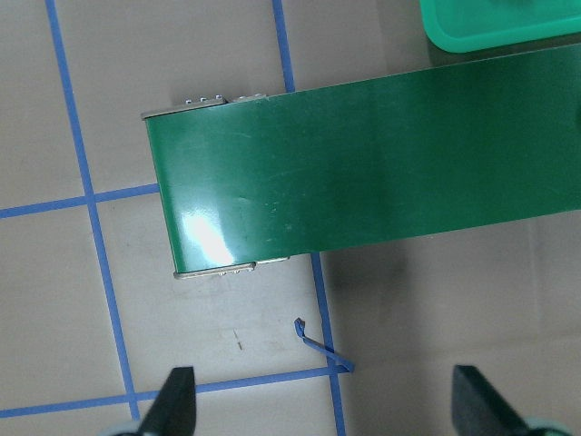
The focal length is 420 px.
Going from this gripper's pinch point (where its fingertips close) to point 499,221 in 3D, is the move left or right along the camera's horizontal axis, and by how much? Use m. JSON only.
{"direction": "right", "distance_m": 0.179}

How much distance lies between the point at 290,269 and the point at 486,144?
0.237 meters

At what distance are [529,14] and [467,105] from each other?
15.1cm

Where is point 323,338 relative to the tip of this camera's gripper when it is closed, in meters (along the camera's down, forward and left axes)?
(0.080, 0.321, -0.022)

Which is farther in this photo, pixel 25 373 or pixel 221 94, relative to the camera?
pixel 25 373

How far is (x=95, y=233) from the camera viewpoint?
1.553 feet

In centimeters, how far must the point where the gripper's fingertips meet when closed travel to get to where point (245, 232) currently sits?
24.6

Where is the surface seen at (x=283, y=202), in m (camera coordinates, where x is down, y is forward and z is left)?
(-0.014, 0.392, 0.010)

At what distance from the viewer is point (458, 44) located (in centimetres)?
41.4

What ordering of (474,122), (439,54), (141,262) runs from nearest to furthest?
1. (474,122)
2. (439,54)
3. (141,262)

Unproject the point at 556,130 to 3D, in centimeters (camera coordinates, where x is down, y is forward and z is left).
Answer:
(-7.9, 37.9, -23.8)

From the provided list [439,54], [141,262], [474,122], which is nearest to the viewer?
[474,122]

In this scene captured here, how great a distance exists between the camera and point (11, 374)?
0.495 metres

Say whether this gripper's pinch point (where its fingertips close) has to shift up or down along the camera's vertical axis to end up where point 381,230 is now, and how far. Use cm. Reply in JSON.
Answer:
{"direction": "up", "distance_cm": 4.7}

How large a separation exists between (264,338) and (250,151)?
222 millimetres

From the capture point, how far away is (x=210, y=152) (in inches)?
15.32

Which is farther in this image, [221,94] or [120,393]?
[120,393]

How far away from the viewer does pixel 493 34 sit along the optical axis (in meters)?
0.413

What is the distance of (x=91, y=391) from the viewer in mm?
495

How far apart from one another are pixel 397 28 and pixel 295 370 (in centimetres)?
39.3

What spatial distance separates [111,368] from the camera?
0.491 m

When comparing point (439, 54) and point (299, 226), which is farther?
point (439, 54)

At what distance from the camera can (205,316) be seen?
0.482m

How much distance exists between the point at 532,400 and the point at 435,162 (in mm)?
316

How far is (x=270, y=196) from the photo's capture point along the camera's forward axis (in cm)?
39.2

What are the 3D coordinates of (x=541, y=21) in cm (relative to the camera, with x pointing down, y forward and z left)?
(-20.4, 43.4, -25.7)

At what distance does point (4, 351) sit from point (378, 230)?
17.95 inches
